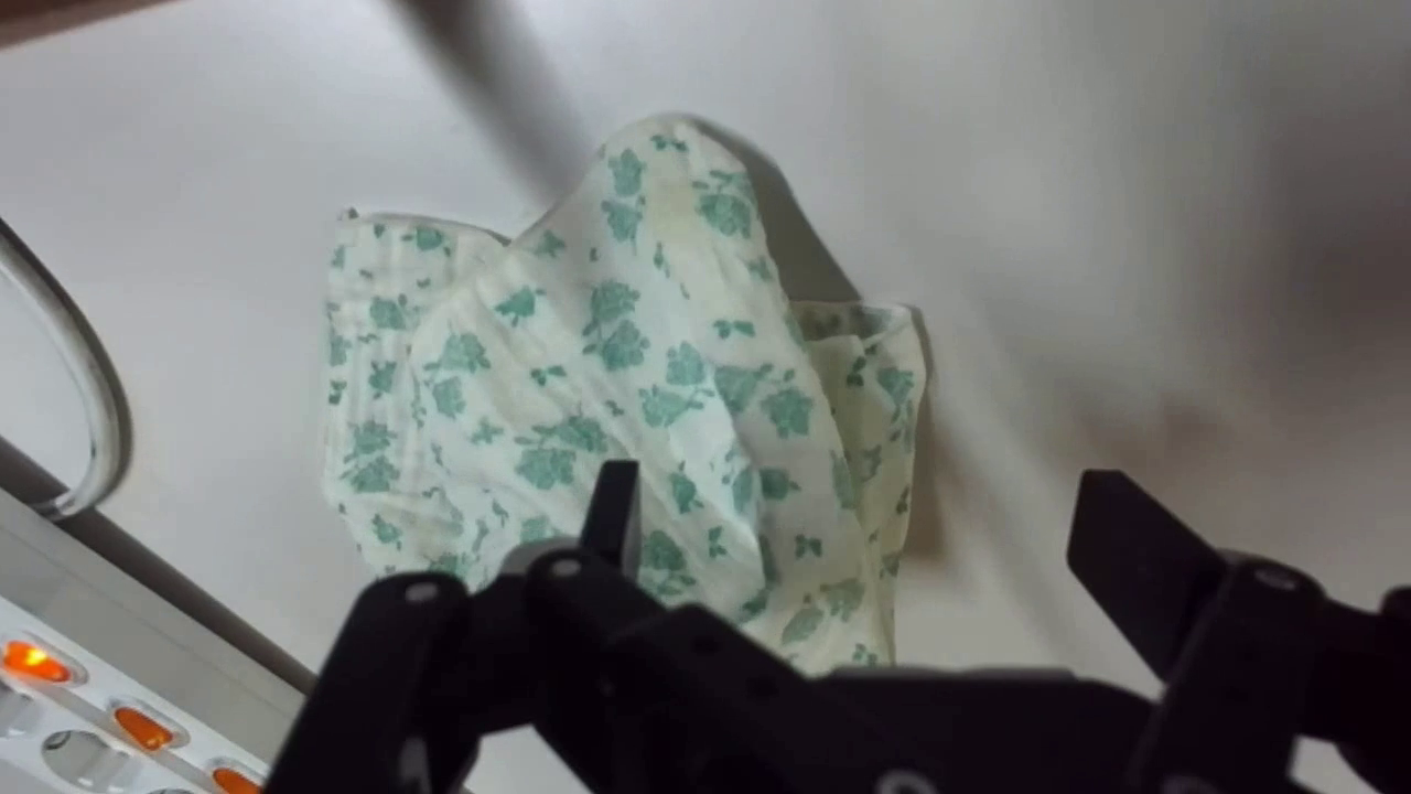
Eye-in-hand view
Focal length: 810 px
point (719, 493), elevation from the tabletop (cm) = 6.6
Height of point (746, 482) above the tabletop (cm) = 7.1
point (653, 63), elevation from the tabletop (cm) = 0.0
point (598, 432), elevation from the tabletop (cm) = 4.4
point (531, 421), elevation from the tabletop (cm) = 4.7
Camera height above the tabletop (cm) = 23.4
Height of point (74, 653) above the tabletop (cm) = 4.1
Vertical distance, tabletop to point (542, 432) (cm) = 4.9
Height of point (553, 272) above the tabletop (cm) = 1.9
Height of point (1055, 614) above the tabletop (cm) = 0.0
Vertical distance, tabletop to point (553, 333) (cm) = 2.6
